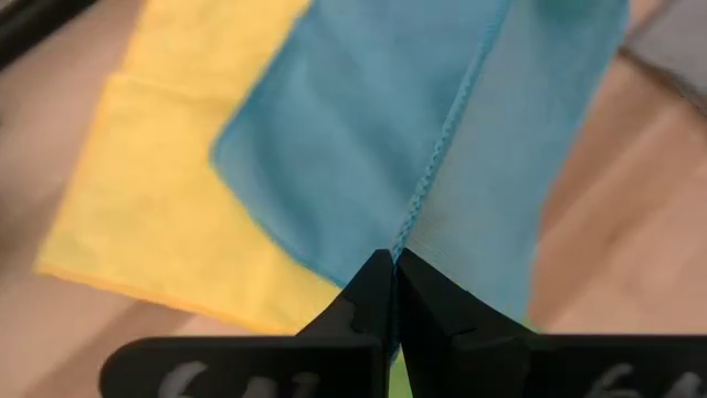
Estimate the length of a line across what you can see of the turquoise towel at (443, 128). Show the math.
Real size ≈ 21.9 cm
Edge pixels: (269, 68), (557, 168)
Size in the image = √((557 − 269)² + (168 − 68)²) = 305 px
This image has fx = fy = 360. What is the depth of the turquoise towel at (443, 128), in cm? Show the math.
Distance = focal length × real size ÷ size in the image = 360 × 21.9 ÷ 305 = 25.8 cm
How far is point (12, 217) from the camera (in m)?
0.24
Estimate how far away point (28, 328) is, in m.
0.23
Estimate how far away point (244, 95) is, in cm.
25.7
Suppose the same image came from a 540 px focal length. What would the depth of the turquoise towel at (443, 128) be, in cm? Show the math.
Distance = focal length × real size ÷ size in the image = 540 × 21.9 ÷ 305 = 38.8 cm
